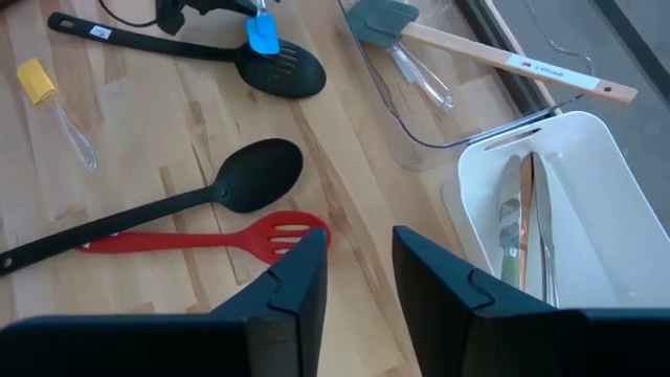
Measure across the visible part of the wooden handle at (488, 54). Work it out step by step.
Actual size ≈ 21.5 cm
Edges: (403, 29), (632, 98)
Apparent size = sqrt((632 - 403)^2 + (98 - 29)^2) = 239 px
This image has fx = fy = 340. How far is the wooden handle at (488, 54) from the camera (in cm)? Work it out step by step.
Distance = focal length * actual size / apparent size = 340 * 21.5 / 239 = 30.6 cm
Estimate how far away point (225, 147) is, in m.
0.384
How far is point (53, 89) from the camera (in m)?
0.403
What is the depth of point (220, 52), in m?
0.398
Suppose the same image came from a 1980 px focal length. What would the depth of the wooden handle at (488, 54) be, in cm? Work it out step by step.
Distance = focal length * actual size / apparent size = 1980 * 21.5 / 239 = 178.1 cm
